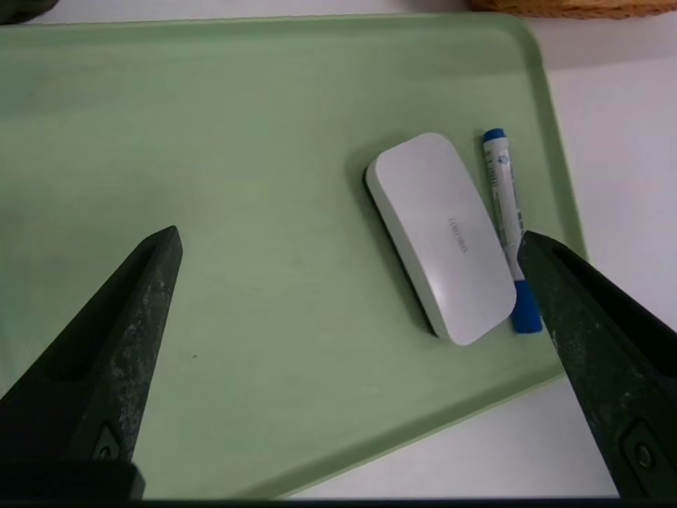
Operator: How far away does point column 637, row 437 sit from the point where this was shot?
Robot: roughly 8 centimetres
Operator: How far does the camera sit from point column 214, row 205?
Robot: roughly 25 centimetres
Operator: Less than 10 centimetres from the camera: is that where the case near column 440, row 237 is? Write 1 for yes and 0 for no.
Robot: 0
Operator: Depth-wise, which is further back, point column 345, row 251 or point column 42, row 149?
Robot: point column 345, row 251
Operator: Say the depth of point column 549, row 147.
Robot: roughly 36 centimetres
Operator: What's the z-distance of point column 228, row 274 from the camera?
Robot: roughly 25 centimetres
Operator: How far does the camera sit from point column 407, row 458?
Robot: roughly 29 centimetres
Operator: Estimate the distance that separates the case near column 440, row 237 and point column 637, row 437.
Robot: roughly 20 centimetres
